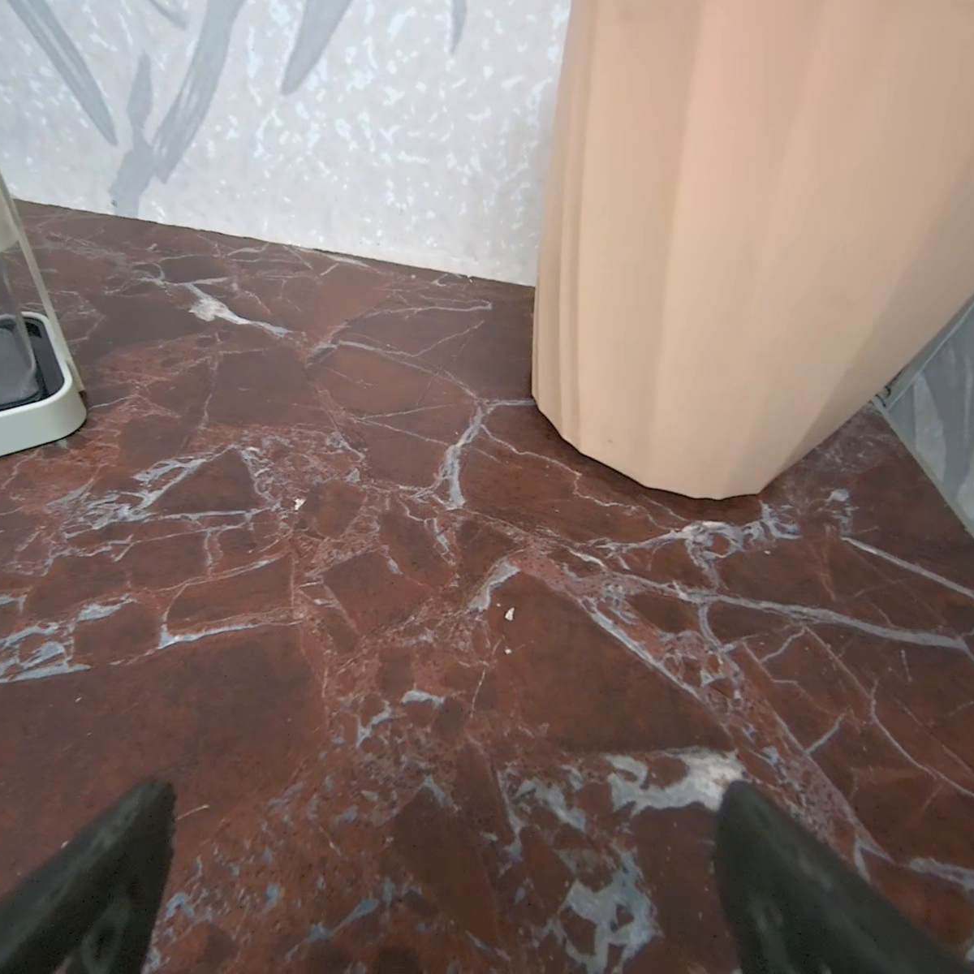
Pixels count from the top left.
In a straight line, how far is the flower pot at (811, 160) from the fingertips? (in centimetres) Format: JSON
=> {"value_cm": 19.0}
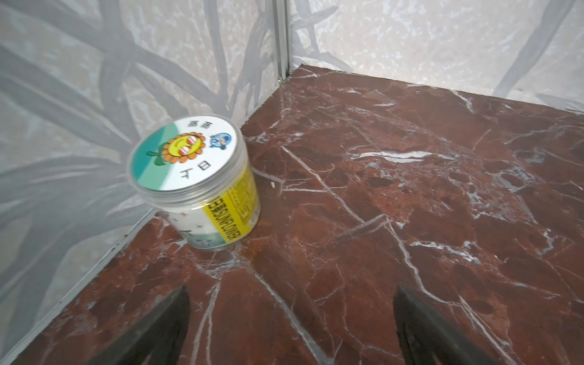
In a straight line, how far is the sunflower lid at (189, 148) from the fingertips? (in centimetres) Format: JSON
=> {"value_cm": 11.7}
